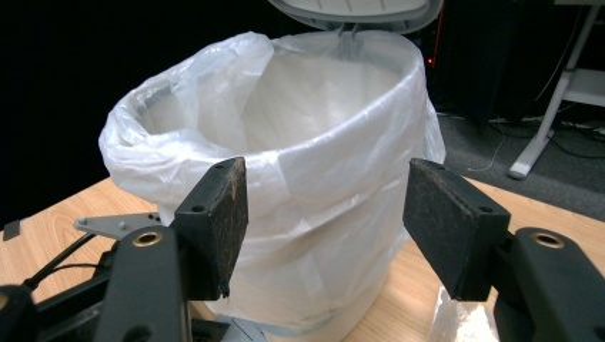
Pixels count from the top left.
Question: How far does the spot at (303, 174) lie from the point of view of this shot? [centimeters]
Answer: 15

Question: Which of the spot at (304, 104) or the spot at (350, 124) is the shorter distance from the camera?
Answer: spot at (350, 124)

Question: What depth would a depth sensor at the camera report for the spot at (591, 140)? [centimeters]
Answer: 153

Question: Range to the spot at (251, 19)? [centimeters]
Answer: 105

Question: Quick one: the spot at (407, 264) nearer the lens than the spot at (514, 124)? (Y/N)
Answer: Y

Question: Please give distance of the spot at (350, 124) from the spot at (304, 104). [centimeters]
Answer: 19

